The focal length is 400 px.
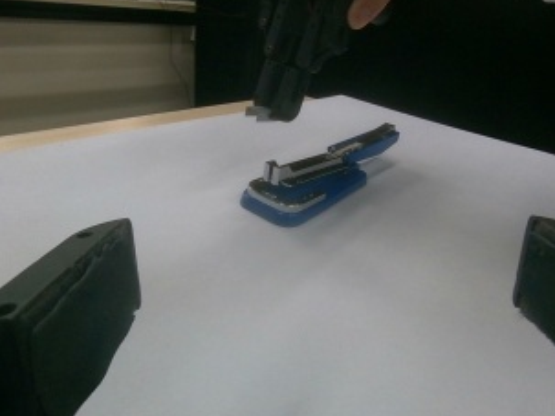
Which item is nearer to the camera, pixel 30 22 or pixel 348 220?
pixel 348 220

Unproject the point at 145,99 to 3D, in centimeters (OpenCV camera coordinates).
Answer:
(-56.0, -45.9, 169.8)

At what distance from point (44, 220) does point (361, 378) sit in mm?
231

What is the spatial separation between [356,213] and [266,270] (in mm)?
116

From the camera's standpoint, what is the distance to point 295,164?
1.093 feet

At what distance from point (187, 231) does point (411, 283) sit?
15.7 cm

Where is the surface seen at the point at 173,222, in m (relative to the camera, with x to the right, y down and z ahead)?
(-0.076, 0.011, 0.293)

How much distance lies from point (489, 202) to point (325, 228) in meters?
0.193

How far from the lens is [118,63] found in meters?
1.561

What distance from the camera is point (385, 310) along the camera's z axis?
0.234 m

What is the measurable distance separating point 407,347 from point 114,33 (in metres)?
1.643

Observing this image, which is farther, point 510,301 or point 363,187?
point 363,187

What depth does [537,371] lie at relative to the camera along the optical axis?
205 millimetres

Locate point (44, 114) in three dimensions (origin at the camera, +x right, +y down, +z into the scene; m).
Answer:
(-0.850, -0.341, 1.462)

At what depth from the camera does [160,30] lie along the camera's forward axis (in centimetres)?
162.2

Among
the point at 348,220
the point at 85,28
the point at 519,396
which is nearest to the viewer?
the point at 519,396

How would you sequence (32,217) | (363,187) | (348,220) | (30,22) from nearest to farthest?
(32,217)
(348,220)
(363,187)
(30,22)

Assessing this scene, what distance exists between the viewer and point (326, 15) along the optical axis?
0.870ft

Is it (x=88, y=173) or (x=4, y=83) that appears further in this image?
(x=4, y=83)

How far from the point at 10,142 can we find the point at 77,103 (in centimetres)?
126.6

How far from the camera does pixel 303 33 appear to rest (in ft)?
0.948

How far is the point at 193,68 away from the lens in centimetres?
178.4

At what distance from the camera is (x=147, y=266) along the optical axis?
0.246m
